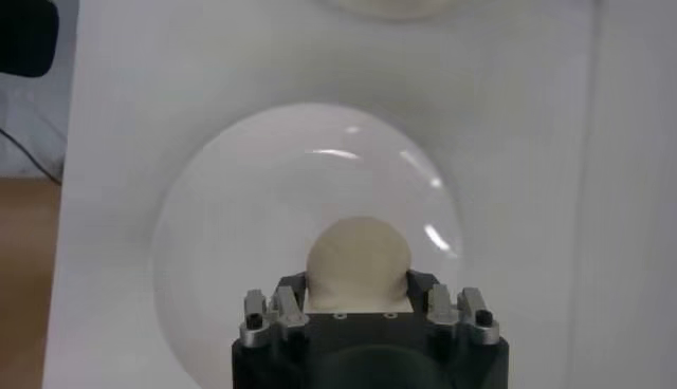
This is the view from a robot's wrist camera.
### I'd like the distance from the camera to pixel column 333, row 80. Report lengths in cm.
37.3

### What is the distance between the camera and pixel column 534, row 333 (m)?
0.448

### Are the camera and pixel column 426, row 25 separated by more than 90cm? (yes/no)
no

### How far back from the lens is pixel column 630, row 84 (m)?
0.484

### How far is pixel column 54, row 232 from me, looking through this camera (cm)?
92.7

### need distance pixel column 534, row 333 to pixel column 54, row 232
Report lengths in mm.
1132

